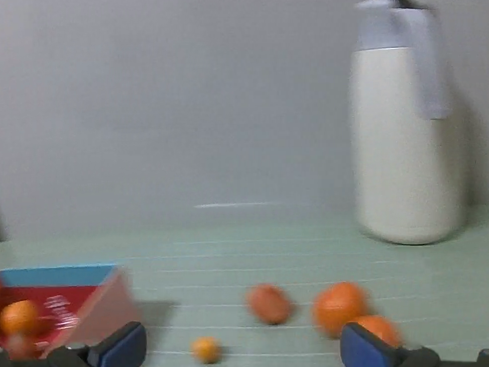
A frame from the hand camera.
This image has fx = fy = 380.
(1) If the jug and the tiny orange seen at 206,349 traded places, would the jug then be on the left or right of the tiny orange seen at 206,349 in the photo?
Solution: Left
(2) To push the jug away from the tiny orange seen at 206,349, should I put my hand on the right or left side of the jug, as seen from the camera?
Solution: Left
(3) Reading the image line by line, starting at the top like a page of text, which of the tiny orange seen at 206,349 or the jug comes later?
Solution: The tiny orange
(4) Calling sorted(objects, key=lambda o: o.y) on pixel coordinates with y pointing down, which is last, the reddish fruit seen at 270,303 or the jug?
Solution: The reddish fruit
